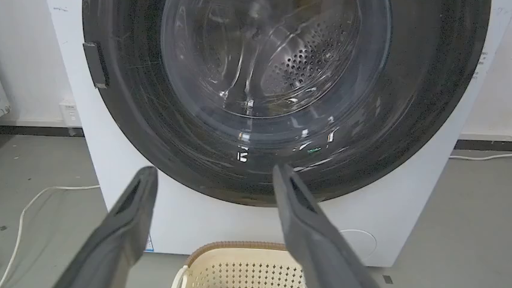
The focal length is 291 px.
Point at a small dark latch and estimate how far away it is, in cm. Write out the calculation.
Position in the image: (96, 64)
Endpoints: (90, 42), (102, 88)
Size in the image = sqrt((102 - 90)**2 + (88 - 42)**2) = 48 px
True size ~ 6.1 cm
Depth = focal length * true size / size in the image = 291 * 6.1 / 48 = 37.0 cm
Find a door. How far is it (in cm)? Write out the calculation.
Position in the image: (434, 69)
Endpoints: (104, 77), (470, 77)
Size in the image = 470 - 104 = 366 px
True size ~ 46.9 cm
Depth = focal length * true size / size in the image = 291 * 46.9 / 366 = 37.3 cm
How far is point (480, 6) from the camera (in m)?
0.298
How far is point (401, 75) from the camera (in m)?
0.364
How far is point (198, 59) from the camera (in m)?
0.439
